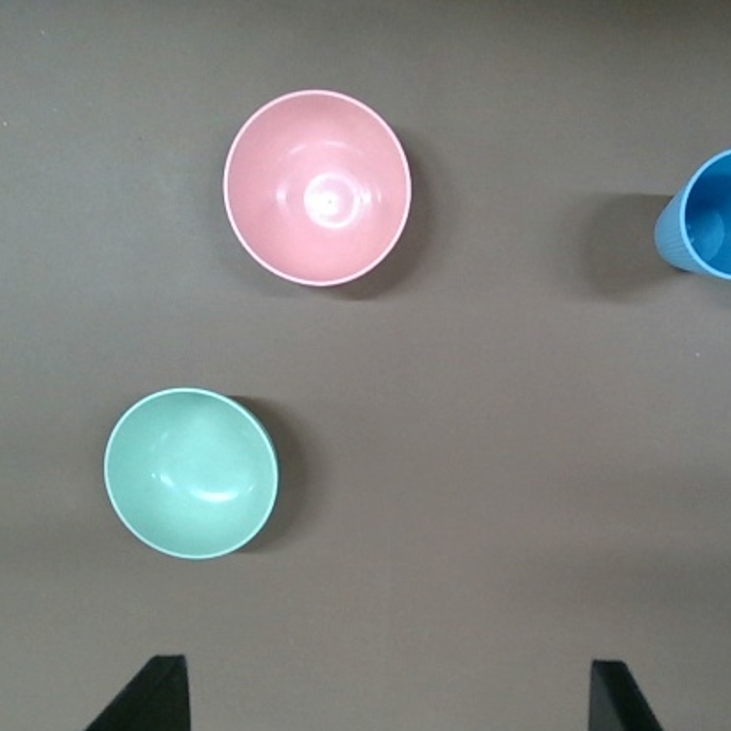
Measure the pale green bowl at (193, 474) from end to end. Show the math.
Real size: about 13.2 cm
Edge pixels: (105, 474), (278, 474)
Apparent size = 278 - 105 = 173 px
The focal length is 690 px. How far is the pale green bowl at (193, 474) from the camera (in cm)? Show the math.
Depth = focal length * real size / apparent size = 690 * 13.2 / 173 = 52.6 cm
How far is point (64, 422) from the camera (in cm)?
57.5
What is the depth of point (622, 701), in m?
0.128
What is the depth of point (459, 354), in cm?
55.6
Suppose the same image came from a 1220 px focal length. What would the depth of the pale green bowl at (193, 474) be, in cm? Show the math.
Depth = focal length * real size / apparent size = 1220 * 13.2 / 173 = 93.1 cm
